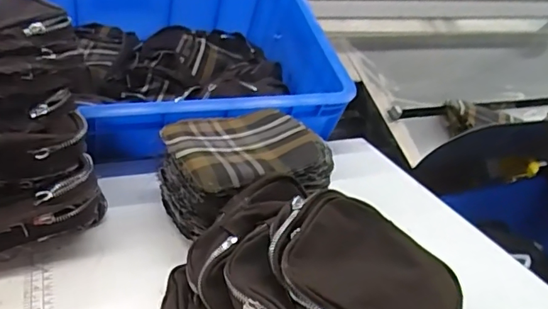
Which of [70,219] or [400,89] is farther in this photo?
[400,89]

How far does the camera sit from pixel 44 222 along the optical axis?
1.370 feet

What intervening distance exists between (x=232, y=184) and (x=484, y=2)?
3.686 ft

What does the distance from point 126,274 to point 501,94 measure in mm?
963

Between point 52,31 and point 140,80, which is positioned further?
point 140,80

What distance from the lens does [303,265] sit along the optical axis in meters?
0.367

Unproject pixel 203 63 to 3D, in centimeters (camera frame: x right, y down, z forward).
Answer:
(-11.3, -14.6, 79.1)

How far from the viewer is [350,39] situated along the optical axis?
1.124 meters

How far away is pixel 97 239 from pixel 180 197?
0.284 feet

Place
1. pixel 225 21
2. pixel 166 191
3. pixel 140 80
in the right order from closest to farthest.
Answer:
pixel 166 191 → pixel 140 80 → pixel 225 21

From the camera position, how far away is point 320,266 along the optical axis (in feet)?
1.211

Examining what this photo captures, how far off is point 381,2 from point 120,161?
0.823 meters

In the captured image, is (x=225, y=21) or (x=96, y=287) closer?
(x=96, y=287)

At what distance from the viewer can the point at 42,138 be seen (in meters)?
0.416

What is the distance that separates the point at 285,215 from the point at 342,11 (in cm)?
85.0

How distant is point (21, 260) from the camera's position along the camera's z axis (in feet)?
1.415

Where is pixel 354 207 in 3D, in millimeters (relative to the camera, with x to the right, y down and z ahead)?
(66, 44, 415)

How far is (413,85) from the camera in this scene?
3.367 ft

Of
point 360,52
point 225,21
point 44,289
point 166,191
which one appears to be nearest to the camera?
point 44,289

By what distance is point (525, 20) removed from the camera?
135.7 cm

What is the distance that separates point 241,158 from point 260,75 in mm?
294

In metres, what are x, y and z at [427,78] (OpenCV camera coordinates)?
(0.316, -0.155, 1.039)

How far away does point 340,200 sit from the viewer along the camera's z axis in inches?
16.35
